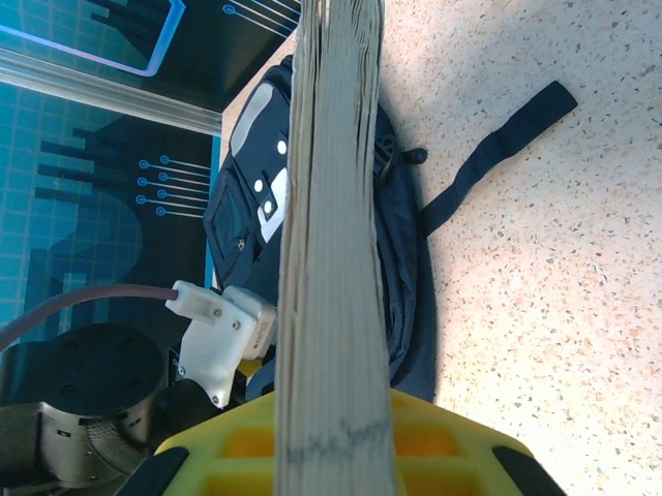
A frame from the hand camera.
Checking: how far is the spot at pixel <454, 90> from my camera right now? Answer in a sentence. The spot at pixel <454, 90> sits 329 millimeters from the camera.
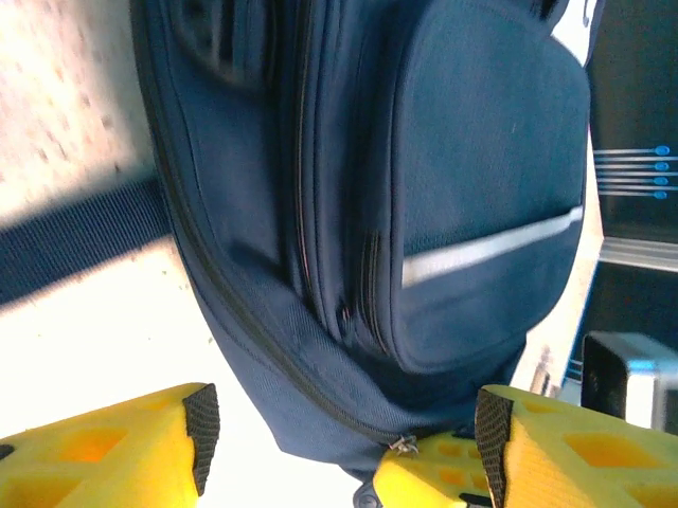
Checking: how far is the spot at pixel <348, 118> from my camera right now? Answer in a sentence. The spot at pixel <348, 118> sits 138 millimeters from the camera.
